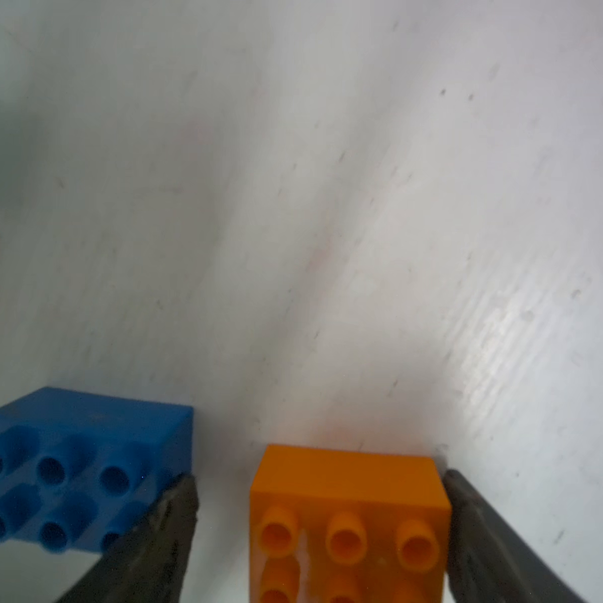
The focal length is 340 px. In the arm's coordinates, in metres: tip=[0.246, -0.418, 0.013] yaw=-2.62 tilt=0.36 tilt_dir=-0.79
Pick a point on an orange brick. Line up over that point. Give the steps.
Orange brick: at (347, 496)
Going straight down, the gripper lands at: (321, 488)
Offset right in the picture ≈ 0.007 m
Offset up in the picture ≈ 0.009 m, ignoring height (the point only appears below the landing spot because of the viewpoint)
Picture right, in the arm's axes = (cos(yaw), sin(yaw)) = (cos(-2.62), sin(-2.62)) = (-0.867, -0.498)
Picture up, in the arm's axes = (-sin(yaw), cos(yaw)) = (0.498, -0.867)
Move = offset right * picture right + offset up * picture up = 0.007 * (-0.867, -0.498) + 0.009 * (0.498, -0.867) = (-0.002, -0.011) m
New position = tip + move = (0.246, -0.418) + (-0.002, -0.011) = (0.244, -0.429) m
Distance to move = sqrt((-0.002)^2 + (-0.011)^2) = 0.011 m
Lined up before moving (within 0.02 m)? 0.011 < 0.02, so yes
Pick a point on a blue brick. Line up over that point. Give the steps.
Blue brick: at (79, 470)
Going straight down, the gripper lands at: (321, 488)
Offset right in the picture ≈ -0.058 m
Offset up in the picture ≈ 0.012 m
Picture right, in the arm's axes = (cos(yaw), sin(yaw)) = (cos(-2.62), sin(-2.62)) = (-0.867, -0.498)
Picture up, in the arm's axes = (-sin(yaw), cos(yaw)) = (0.498, -0.867)
Move = offset right * picture right + offset up * picture up = -0.058 * (-0.867, -0.498) + 0.012 * (0.498, -0.867) = (0.056, 0.018) m
New position = tip + move = (0.246, -0.418) + (0.056, 0.018) = (0.302, -0.400) m
Distance to move = sqrt(0.056^2 + 0.018^2) = 0.059 m
Lined up before moving (within 0.02 m)? 0.059 >= 0.02, so no
